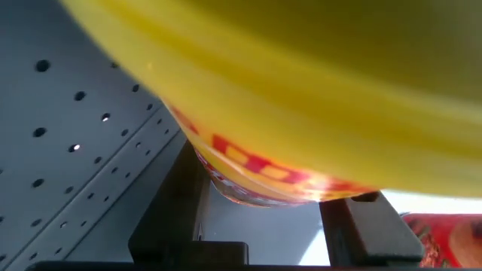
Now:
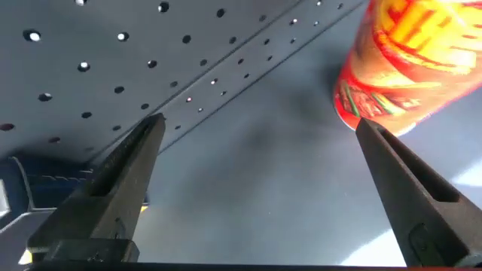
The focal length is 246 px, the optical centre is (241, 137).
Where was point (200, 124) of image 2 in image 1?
[88, 234]
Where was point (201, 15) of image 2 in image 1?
[50, 159]
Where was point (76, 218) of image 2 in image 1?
on the gripper
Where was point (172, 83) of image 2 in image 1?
[36, 220]
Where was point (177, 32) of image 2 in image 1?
[23, 183]
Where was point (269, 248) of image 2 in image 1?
out of view
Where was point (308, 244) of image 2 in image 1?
out of view
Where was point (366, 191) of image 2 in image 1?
[260, 255]
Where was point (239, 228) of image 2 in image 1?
out of view
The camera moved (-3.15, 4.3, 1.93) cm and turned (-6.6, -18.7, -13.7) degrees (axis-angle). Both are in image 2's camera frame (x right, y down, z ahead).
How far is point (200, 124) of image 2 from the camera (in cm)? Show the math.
Match in image 1: (88, 234)
Lens distortion: small
Corrected for the turn = (88, 234) rotated by (6.6, 18.7, 13.7) degrees = (174, 168)
Disparity in y = 168 - 124 = 44 px
Pixels from centre = 168 - 137 = 31 px
Depth = (focal length * move down - pixels from centre * move ahead) / disparity = (246 * 4.3 - 31 * 1.93) / 44 = (1057.8 - 59.83) / 44 = 997.97 / 44 = 22.7 cm
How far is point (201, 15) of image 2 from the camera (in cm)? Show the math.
Match in image 1: (50, 159)
Lens distortion: small
Corrected for the turn = (50, 159) rotated by (6.6, 18.7, 13.7) degrees = (158, 99)
Disparity in y = 99 - 15 = 84 px
Pixels from centre = 99 - 137 = -38 px
Depth = (focal length * move down - pixels from centre * move ahead) / disparity = (246 * 4.3 - (-38) * 1.93) / 84 = (1057.8 - (-73.34)) / 84 = 1131.14 / 84 = 13.5 cm
